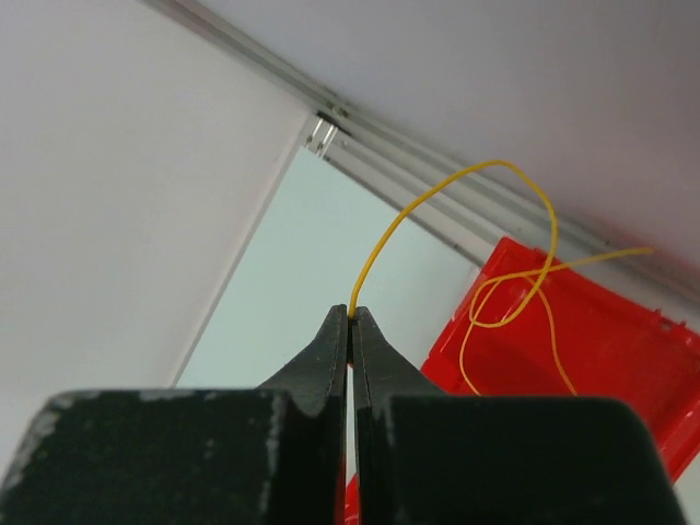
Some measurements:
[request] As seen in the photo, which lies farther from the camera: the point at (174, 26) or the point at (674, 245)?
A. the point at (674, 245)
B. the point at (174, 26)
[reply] B. the point at (174, 26)
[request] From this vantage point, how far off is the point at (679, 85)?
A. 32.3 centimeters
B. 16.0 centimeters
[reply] B. 16.0 centimeters
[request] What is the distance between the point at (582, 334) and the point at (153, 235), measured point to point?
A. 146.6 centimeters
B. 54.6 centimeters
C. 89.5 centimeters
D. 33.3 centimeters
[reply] B. 54.6 centimeters
